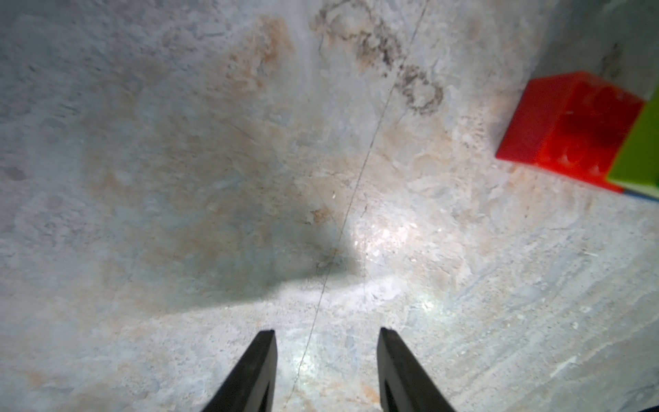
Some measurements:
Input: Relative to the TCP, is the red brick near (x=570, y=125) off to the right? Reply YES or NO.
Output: YES.
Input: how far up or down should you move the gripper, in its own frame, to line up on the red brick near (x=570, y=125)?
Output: Up: 7.6 cm.
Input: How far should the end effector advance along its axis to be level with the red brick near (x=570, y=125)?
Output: 2.9 cm.
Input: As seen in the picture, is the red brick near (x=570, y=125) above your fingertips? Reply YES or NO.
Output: YES.
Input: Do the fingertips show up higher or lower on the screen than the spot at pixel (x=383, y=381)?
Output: Higher.
